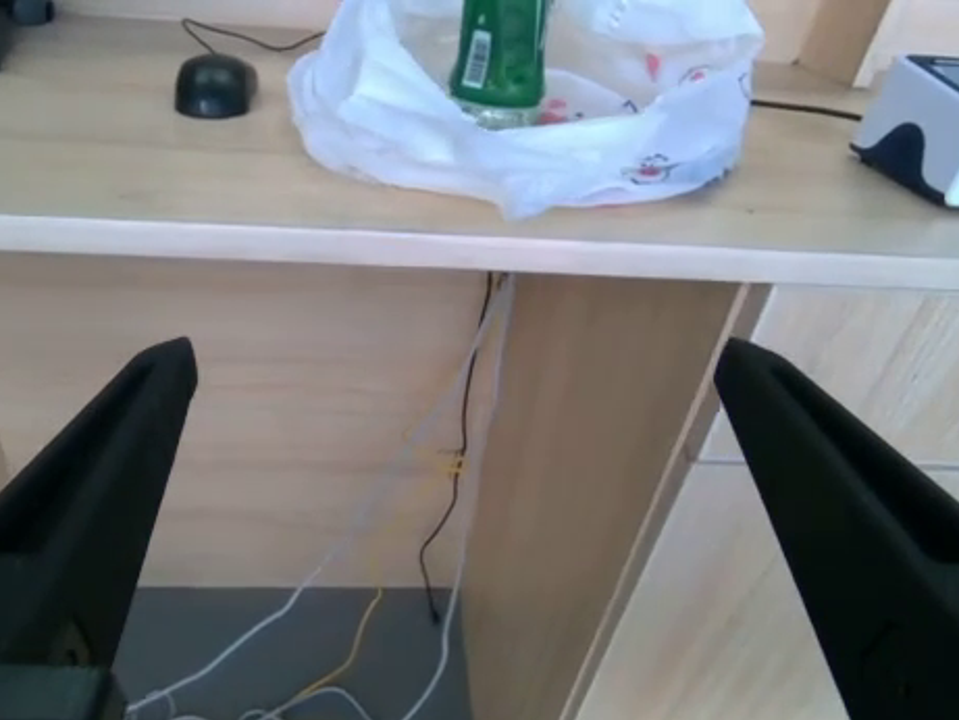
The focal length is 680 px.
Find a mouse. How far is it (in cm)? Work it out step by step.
Pixel: (215, 80)
Edges: (175, 86), (256, 86)
Size in pixels = 256 − 175 = 81 px
True size ≈ 5.3 cm
Distance = focal length × true size ÷ size in pixels = 680 × 5.3 ÷ 81 = 44.5 cm
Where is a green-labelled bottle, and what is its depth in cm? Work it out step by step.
Pixel: (498, 86)
Edges: (458, 60), (543, 66)
Size in pixels = √((543 − 458)² + (66 − 60)²) = 85 px
True size ≈ 5.6 cm
Distance = focal length × true size ÷ size in pixels = 680 × 5.6 ÷ 85 = 44.8 cm
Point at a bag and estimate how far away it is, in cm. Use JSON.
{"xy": [650, 59], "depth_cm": 49.0}
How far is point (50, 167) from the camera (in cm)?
37.6
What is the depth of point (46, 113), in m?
0.439
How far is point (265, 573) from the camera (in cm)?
120.3
